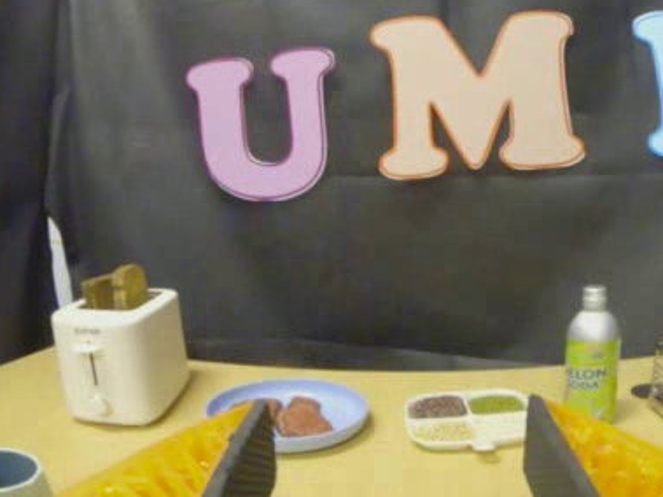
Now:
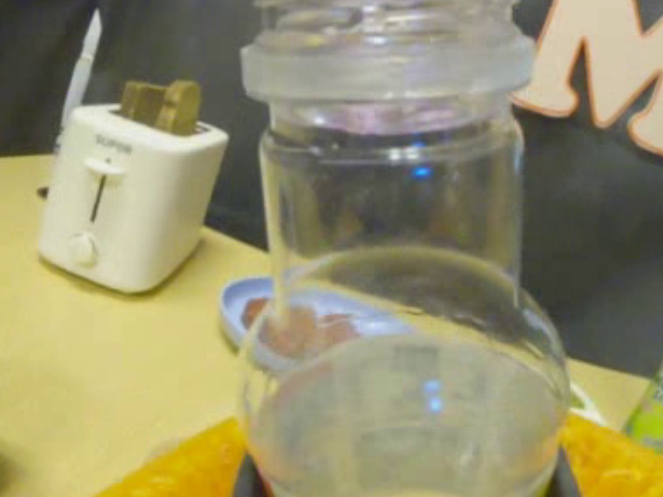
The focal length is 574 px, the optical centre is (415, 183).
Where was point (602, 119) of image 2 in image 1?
[475, 161]
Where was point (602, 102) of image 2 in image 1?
[469, 147]
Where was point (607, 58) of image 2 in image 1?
[457, 109]
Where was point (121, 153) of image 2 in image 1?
[94, 335]
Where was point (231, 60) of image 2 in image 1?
[166, 227]
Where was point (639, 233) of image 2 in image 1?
[553, 244]
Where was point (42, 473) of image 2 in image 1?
out of view
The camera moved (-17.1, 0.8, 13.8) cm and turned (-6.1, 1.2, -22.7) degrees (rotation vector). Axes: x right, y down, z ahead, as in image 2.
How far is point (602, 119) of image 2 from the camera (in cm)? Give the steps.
In image 1: (475, 161)
Lens distortion: too large to triangulate
Depth ≈ 84.5 cm
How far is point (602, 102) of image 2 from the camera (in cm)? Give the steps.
In image 1: (469, 147)
Lens distortion: too large to triangulate
Depth ≈ 84.5 cm
